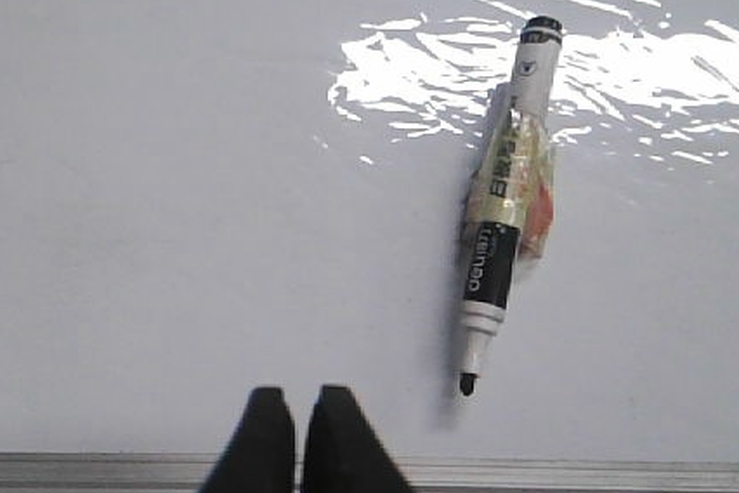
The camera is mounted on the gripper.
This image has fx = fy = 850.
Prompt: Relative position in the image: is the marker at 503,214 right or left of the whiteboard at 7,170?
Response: right

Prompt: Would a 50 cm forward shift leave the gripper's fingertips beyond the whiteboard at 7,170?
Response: yes

